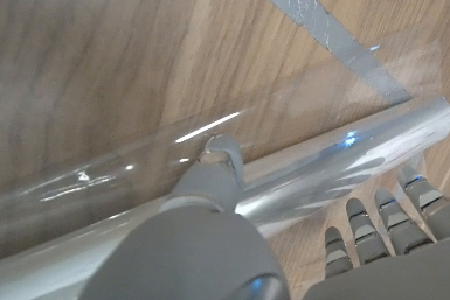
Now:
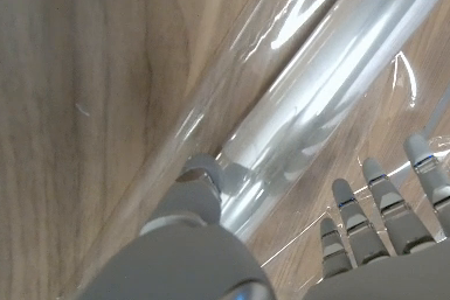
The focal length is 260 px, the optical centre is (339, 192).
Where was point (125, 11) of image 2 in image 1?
[66, 175]
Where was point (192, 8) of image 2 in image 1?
[135, 162]
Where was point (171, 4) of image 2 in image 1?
[114, 162]
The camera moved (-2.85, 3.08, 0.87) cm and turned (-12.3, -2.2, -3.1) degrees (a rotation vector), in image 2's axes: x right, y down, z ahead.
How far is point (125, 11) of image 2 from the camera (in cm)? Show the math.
Match in image 1: (66, 175)
Lens distortion: small, but non-square pixels can throw off triangulation
Estimated depth ≈ 10.9 cm
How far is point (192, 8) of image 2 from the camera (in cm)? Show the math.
Match in image 1: (135, 162)
Lens distortion: small, but non-square pixels can throw off triangulation
Estimated depth ≈ 12.1 cm
